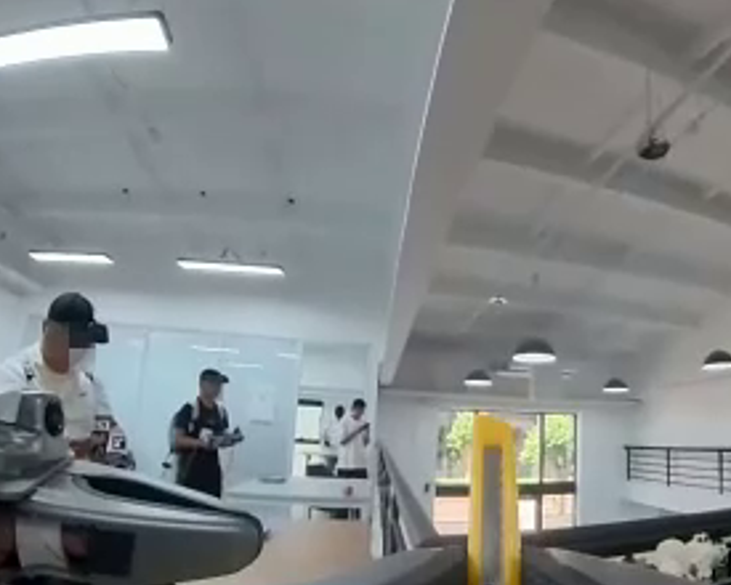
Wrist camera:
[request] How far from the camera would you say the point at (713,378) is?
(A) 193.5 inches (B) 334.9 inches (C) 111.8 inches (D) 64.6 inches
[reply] (A)
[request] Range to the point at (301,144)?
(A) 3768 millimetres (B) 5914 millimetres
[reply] (A)
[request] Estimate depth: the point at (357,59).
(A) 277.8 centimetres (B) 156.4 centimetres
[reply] (A)
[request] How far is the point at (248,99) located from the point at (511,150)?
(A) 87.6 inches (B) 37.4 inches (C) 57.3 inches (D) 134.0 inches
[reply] (A)
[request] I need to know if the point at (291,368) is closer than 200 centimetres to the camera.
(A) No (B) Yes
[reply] (A)
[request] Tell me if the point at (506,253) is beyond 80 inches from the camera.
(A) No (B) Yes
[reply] (B)
